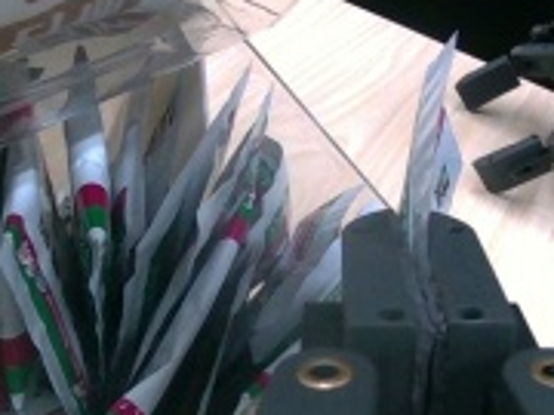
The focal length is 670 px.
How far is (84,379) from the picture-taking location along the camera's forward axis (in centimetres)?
15.3

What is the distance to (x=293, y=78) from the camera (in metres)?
0.44

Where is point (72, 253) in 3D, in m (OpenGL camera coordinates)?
(-0.045, -0.010, -0.152)

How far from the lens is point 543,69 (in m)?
0.41

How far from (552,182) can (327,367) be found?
1.201 ft

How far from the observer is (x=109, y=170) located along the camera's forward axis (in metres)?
0.16

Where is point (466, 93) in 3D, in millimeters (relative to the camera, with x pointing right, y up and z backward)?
(128, 77, -444)

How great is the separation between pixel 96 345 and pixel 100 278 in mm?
17

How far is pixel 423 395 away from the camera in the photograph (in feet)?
0.27

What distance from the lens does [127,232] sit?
0.16m

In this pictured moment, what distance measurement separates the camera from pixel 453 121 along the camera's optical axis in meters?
0.44

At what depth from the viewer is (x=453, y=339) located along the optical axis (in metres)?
0.08

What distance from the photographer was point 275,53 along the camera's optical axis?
18.13 inches

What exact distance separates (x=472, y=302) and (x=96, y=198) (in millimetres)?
93

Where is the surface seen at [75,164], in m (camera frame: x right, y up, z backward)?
(-0.044, 0.009, -0.151)

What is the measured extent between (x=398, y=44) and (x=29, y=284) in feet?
1.41

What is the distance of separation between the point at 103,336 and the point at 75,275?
0.01 meters
